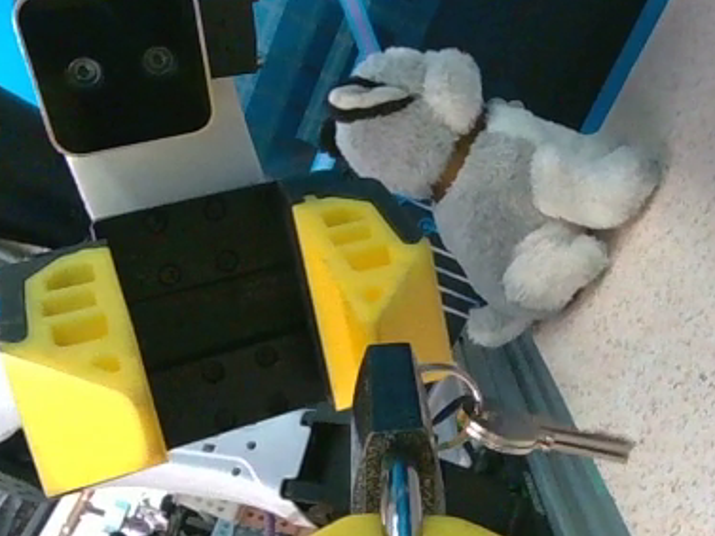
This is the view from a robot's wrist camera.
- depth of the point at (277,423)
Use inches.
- Roughly 18.4 inches.
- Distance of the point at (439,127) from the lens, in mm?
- Close to 517 millimetres.
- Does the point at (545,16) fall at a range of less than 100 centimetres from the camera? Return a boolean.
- true
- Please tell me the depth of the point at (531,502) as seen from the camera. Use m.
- 0.481 metres.
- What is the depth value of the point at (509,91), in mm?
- Close to 708 millimetres.
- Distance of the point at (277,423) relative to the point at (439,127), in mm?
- About 228 millimetres, straight-line.
